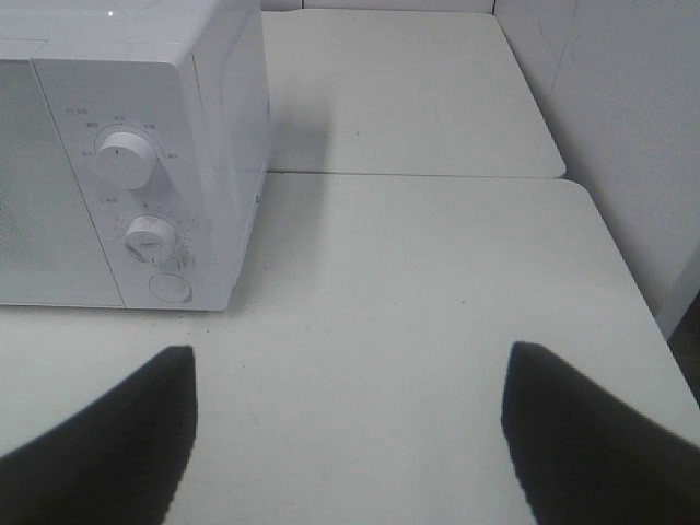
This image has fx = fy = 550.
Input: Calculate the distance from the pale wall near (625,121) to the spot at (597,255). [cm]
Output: Approx. 15.7 centimeters.
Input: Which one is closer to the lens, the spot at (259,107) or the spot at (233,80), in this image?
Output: The spot at (233,80).
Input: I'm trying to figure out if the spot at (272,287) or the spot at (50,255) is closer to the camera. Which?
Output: The spot at (50,255).
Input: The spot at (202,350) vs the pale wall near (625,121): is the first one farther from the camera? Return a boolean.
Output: False
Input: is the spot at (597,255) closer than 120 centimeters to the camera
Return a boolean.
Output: True
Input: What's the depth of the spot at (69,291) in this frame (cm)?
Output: Approx. 48.9 centimeters.
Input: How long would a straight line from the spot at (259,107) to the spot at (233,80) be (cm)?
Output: Approx. 12.1 centimeters.
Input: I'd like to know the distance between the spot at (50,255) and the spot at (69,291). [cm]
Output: Approx. 4.4 centimeters.
